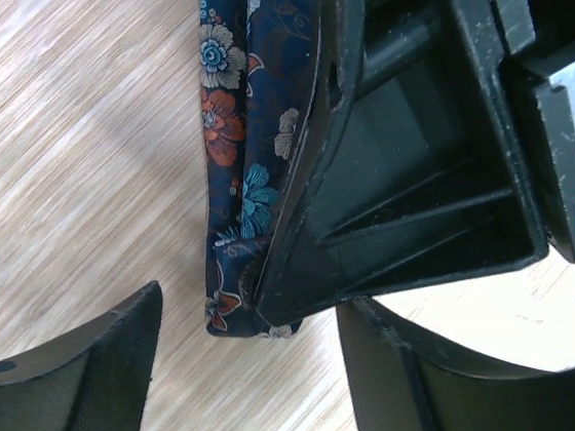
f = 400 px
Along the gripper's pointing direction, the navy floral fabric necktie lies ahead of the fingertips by 0.068 m.
